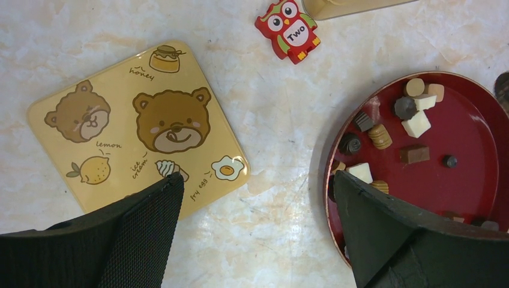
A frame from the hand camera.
how far is the chocolate at (x=414, y=153) away from the gripper tips
The fingertips are 11.0 inches from the chocolate at (x=414, y=153).
What's the straight-line gap from fingertip to the red plate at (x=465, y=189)?
Around 15.2 inches to the red plate.
